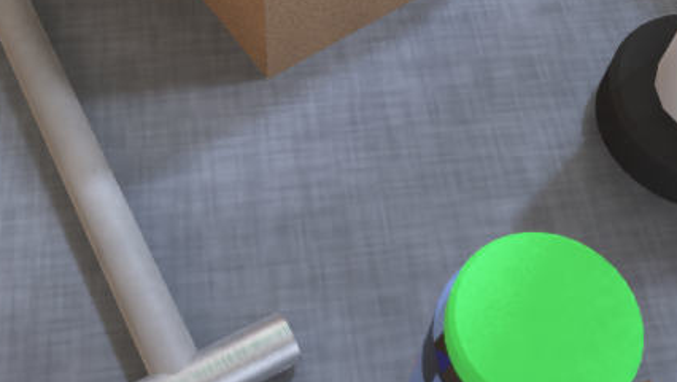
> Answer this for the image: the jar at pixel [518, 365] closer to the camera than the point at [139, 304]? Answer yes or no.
Yes
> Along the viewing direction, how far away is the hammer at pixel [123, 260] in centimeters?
Approx. 43.7 cm
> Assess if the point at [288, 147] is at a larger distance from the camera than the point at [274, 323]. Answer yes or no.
Yes
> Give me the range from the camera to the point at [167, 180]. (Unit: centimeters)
Approx. 48.8 cm
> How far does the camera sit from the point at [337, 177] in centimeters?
Approx. 49.3 cm
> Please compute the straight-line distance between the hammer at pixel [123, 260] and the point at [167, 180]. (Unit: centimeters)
Approx. 6.5 cm
